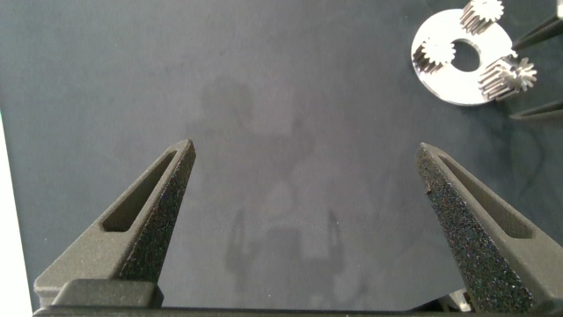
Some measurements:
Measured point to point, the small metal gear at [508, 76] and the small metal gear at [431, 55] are 8.4 cm apart.
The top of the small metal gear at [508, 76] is 5.3 cm above the tabletop.
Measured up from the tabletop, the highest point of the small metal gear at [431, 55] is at 2.9 cm.
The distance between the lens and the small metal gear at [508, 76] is 31.3 cm.
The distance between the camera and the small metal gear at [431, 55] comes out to 33.7 cm.
